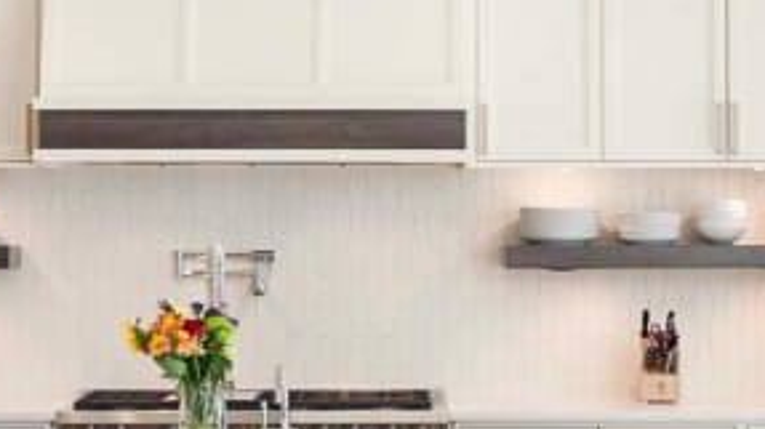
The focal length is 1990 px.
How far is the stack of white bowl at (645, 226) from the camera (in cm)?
672.7
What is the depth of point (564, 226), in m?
6.750
